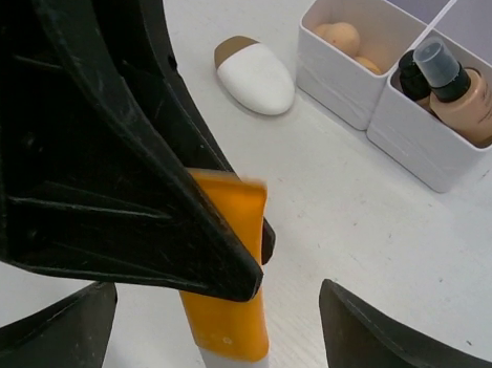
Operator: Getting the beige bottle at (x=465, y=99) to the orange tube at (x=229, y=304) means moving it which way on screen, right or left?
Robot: left
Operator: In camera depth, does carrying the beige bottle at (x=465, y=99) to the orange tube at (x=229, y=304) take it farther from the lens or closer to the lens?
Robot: closer
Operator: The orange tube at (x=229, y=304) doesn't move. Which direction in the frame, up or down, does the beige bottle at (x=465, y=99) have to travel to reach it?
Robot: down
